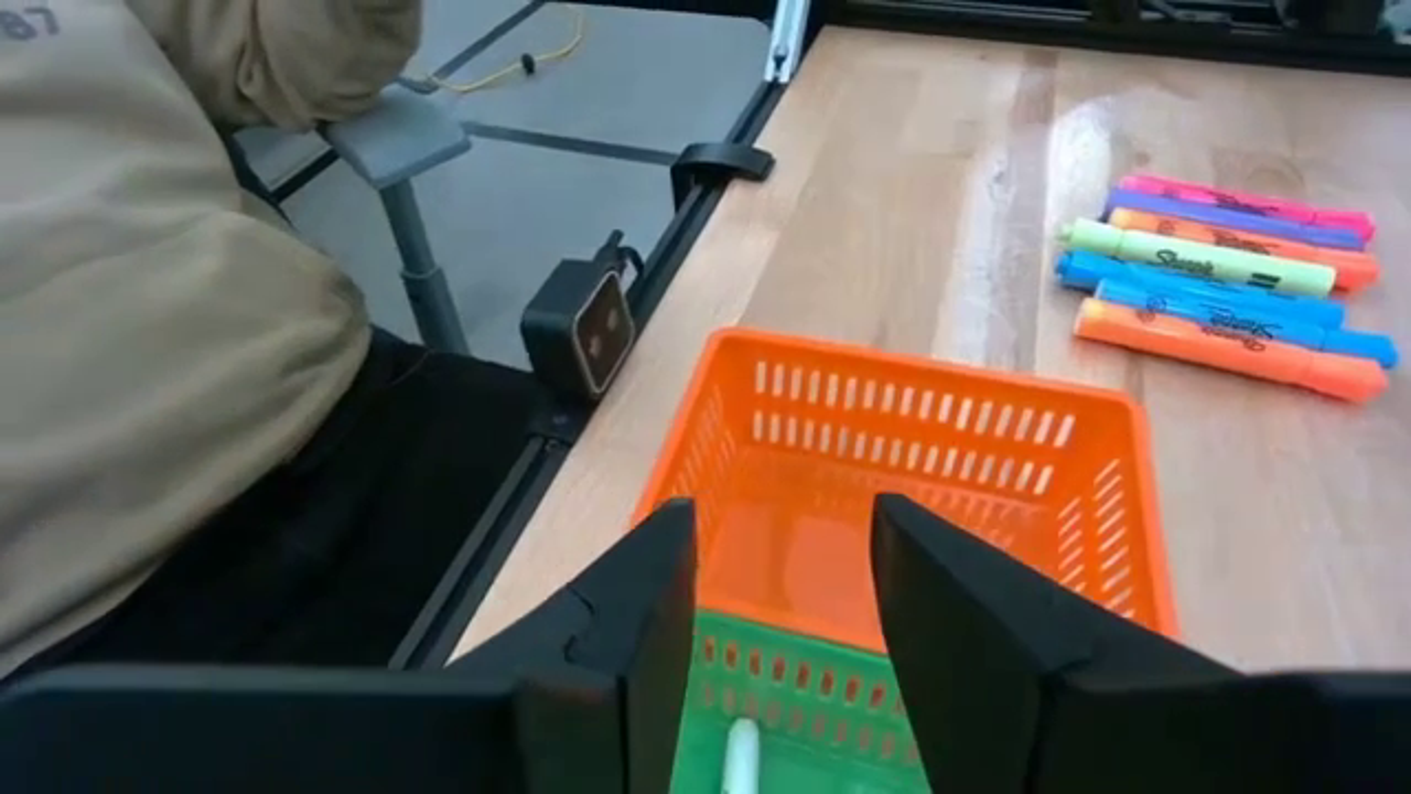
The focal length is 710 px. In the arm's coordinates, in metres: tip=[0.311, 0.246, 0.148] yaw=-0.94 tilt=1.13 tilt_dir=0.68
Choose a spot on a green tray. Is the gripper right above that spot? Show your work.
Green tray: pixel (796, 684)
Where the gripper would land: below the picture
Gap right in the picture ≈ 0.003 m
Gap up in the picture ≈ 0.021 m
Picture right, in the arm's axes = (cos(yaw), sin(yaw)) = (cos(-0.94), sin(-0.94)) = (0.590, -0.808)
Picture up, in the arm's axes = (-sin(yaw), cos(yaw)) = (0.808, 0.590)
Move = gap right × picture right + gap up × picture up = 0.003 × (0.590, -0.808) + 0.021 × (0.808, 0.590) = (0.019, 0.010) m
Target = tip + move = (0.311, 0.246) + (0.019, 0.010) = (0.330, 0.256) m
Distance to move = √(0.019² + 0.010²) = 0.021 m
Lined up (within 0.02 m)? 0.021 ≥ 0.02, so no
